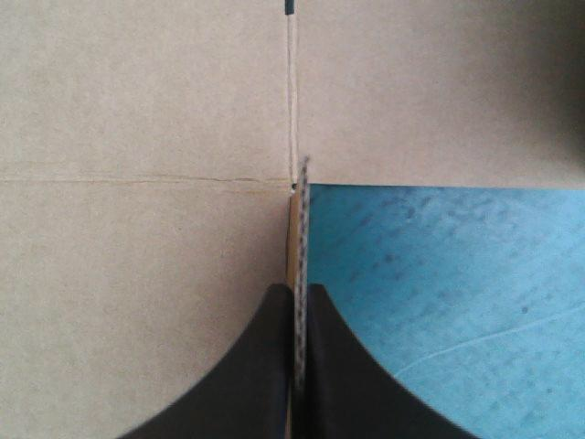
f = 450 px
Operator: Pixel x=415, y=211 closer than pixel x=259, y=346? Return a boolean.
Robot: false
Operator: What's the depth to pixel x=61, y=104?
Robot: 184 mm
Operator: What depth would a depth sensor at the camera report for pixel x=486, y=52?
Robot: 161 mm
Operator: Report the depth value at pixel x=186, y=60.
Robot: 176 mm
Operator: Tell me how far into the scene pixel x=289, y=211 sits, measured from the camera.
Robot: 175 mm
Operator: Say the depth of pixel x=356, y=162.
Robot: 170 mm
